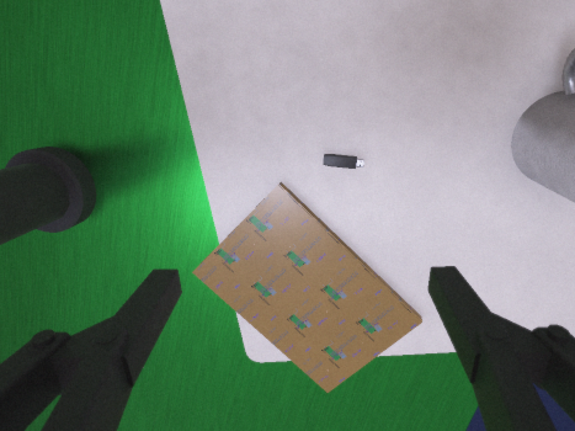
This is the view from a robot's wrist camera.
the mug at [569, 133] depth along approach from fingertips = 14.2 centimetres
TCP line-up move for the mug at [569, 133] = 17.3 centimetres to the right and 1.4 centimetres up
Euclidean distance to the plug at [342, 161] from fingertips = 23.8 centimetres
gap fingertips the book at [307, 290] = 27.7 centimetres
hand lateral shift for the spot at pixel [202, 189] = 11.2 centimetres to the left
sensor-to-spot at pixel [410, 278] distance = 38.0 centimetres
